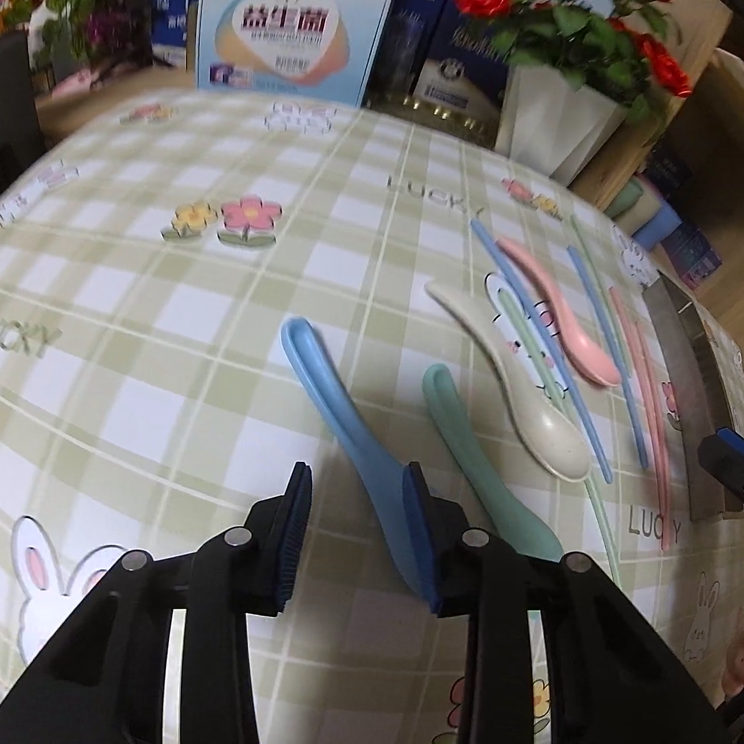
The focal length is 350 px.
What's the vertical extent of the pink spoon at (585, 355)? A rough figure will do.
2 cm
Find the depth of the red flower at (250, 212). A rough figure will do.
22 cm
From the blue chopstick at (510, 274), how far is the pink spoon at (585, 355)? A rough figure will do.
8 cm
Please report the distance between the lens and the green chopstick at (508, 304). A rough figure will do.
23 cm
